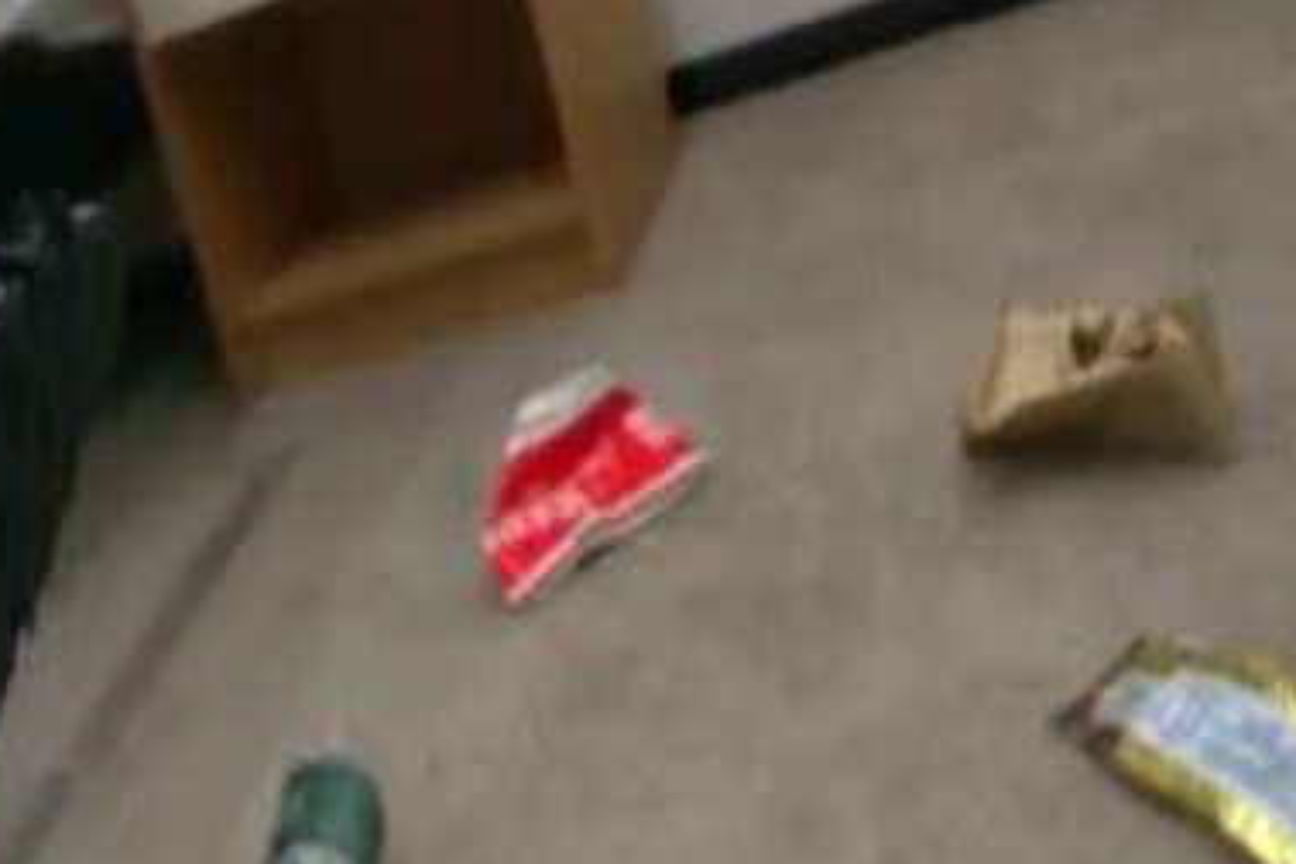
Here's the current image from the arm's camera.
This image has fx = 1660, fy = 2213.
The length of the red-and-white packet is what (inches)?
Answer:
approximately 5.6 in
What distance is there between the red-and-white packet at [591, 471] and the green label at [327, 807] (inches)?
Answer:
approximately 13.2 in
